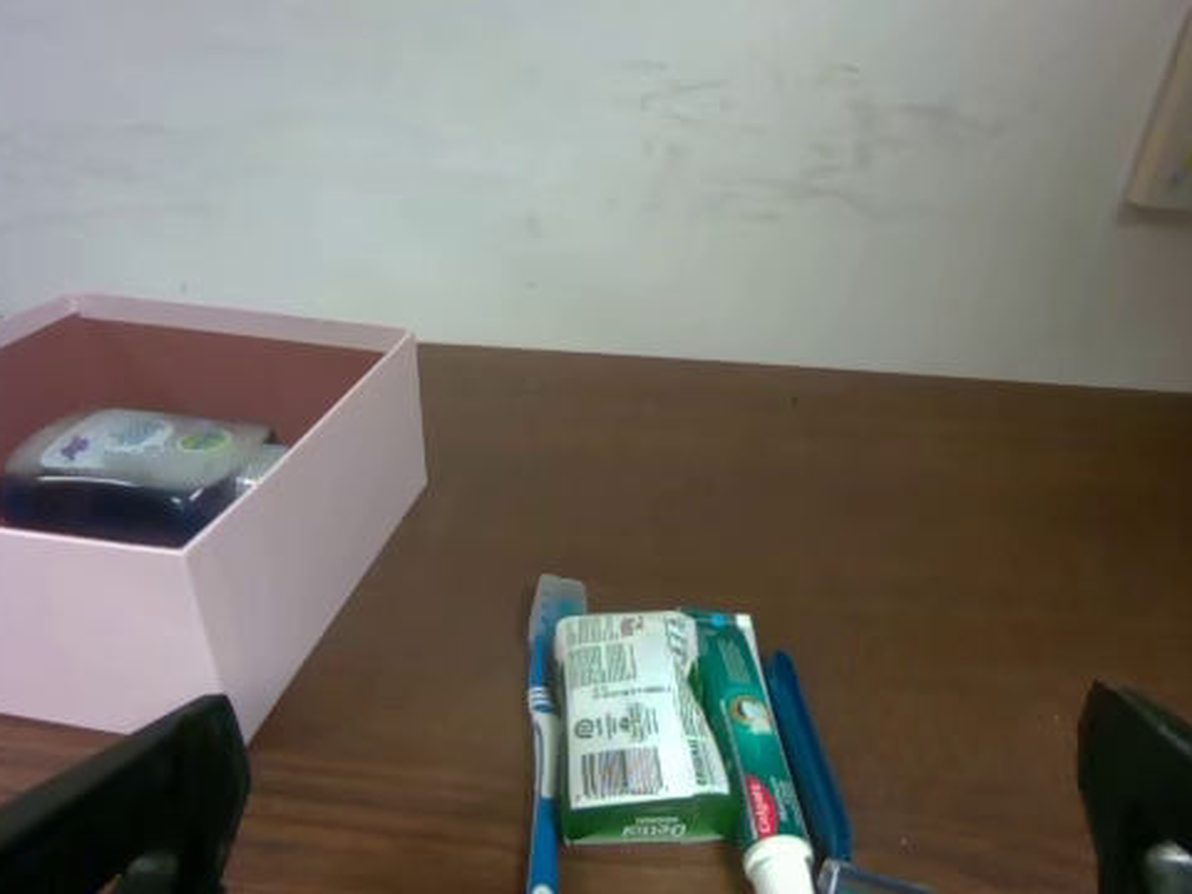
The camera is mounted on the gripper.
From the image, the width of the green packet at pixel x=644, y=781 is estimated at 1.9 in.
